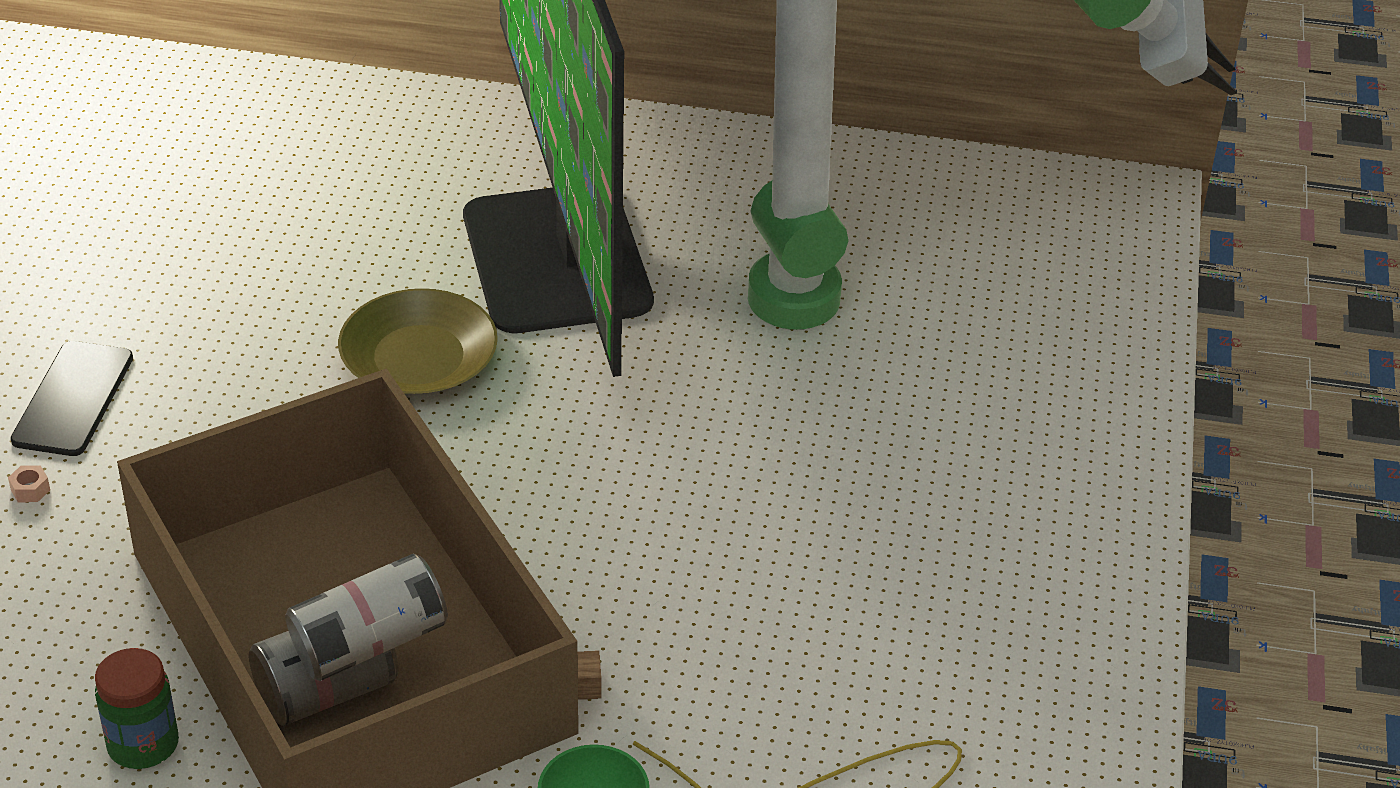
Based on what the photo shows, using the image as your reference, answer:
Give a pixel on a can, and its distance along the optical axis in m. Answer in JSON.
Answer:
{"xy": [366, 616], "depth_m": 2.011}

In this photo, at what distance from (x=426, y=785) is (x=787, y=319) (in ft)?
2.230

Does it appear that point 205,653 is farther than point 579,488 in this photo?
No

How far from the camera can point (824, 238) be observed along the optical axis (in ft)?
7.960

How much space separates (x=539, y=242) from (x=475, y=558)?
504mm

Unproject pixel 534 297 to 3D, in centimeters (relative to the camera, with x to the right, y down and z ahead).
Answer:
(-17.0, -9.9, 250.4)

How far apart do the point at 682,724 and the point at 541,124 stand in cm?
70.4

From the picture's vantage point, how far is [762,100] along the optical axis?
9.019ft

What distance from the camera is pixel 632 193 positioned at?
2.651 meters

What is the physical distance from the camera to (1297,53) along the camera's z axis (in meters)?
4.448

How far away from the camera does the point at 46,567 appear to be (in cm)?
222.3

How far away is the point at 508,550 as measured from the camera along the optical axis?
6.858ft

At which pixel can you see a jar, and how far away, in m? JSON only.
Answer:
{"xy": [136, 708], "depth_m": 2.004}

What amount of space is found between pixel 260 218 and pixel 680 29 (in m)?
0.507

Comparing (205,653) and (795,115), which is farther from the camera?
(795,115)

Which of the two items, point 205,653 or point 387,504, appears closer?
point 205,653

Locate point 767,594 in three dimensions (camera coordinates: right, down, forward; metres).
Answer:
(0.062, 0.183, 2.224)

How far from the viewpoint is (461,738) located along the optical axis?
201.8 cm

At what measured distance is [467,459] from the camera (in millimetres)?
2341
